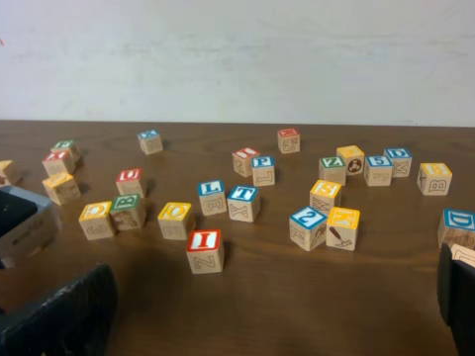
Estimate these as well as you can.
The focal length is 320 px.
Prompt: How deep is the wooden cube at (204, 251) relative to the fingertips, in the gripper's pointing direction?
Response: about 6.7 in

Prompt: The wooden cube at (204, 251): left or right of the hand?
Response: left

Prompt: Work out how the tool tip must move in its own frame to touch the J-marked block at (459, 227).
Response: 7.2 in to the right / 4.2 in down / 7.7 in forward

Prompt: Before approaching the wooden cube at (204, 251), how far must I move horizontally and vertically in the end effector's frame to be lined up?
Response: 2.6 in to the left / 4.6 in down

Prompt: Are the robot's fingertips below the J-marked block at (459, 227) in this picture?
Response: yes

